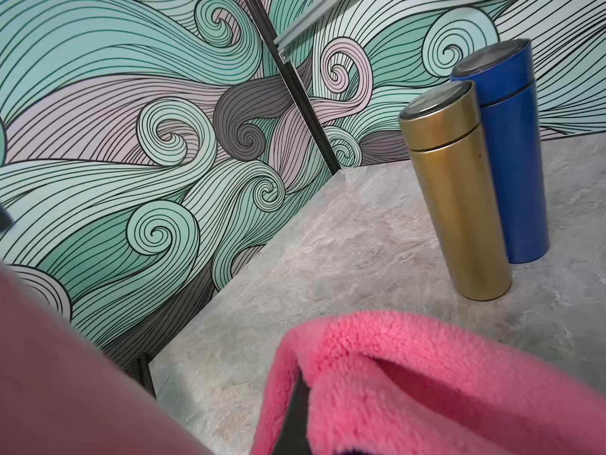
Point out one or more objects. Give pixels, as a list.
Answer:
- fluffy pink cloth (442,374)

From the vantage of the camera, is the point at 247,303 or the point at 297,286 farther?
the point at 247,303

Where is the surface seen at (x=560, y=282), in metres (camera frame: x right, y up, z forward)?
(0.281, -0.056, 0.259)

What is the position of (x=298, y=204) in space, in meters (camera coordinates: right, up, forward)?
(-0.011, 0.073, 0.866)

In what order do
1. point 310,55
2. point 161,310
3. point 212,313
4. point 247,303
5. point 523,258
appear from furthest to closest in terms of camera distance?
point 310,55
point 161,310
point 212,313
point 247,303
point 523,258

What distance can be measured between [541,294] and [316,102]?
0.739 meters

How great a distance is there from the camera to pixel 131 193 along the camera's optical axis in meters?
0.599

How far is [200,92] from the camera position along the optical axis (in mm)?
659

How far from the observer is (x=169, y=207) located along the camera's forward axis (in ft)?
2.126

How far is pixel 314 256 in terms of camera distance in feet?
1.825

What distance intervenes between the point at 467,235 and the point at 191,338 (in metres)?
0.567

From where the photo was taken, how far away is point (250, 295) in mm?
576

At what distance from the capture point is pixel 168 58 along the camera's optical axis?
610 millimetres

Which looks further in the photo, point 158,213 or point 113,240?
point 158,213

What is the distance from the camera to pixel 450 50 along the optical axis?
49.4 centimetres

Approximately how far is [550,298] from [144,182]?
0.738 metres

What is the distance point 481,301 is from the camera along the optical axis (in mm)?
291

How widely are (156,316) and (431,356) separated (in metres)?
0.722
